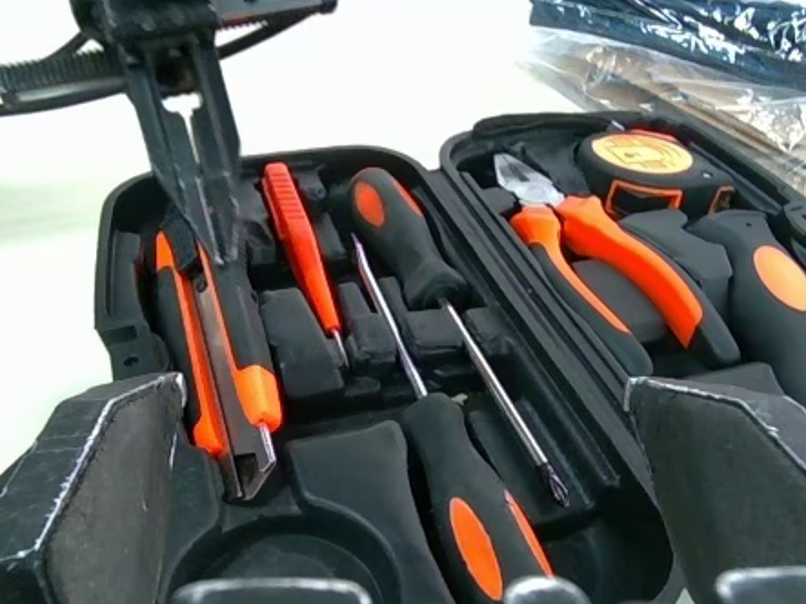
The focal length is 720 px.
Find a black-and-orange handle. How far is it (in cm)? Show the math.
Location: (486, 539)
Opposite edges: (434, 529), (506, 493)
Apparent size = sqrt((506 - 434)^2 + (529 - 493)^2) = 80 px
Actual size: about 2.2 cm
Depth = focal length * actual size / apparent size = 720 * 2.2 / 80 = 19.8 cm
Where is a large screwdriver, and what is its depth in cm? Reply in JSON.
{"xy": [390, 217], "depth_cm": 29.3}
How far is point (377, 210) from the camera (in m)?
0.297
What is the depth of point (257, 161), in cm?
31.8
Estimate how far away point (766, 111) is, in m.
0.373
